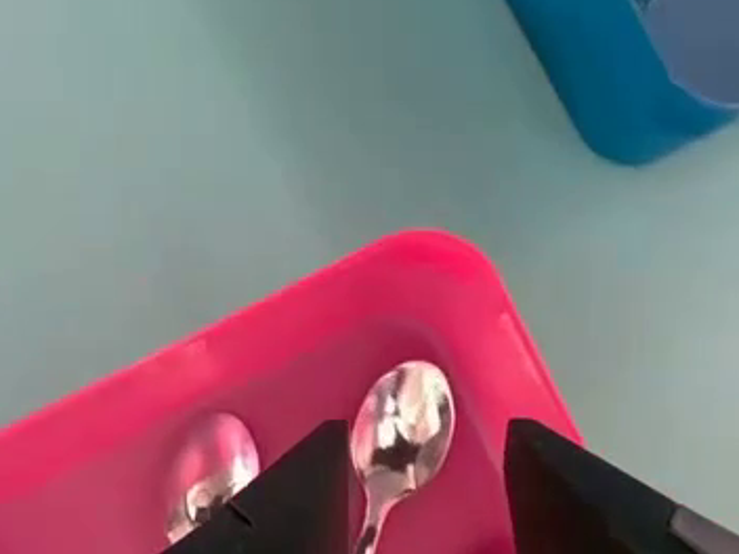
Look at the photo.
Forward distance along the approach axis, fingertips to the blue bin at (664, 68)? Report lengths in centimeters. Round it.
8 centimeters
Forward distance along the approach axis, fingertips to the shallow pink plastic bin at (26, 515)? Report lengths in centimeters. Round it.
8 centimeters
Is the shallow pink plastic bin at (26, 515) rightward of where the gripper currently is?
no
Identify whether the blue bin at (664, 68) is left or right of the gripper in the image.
right
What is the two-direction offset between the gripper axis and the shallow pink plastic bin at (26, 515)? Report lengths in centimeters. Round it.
12 centimeters to the left, 6 centimeters down
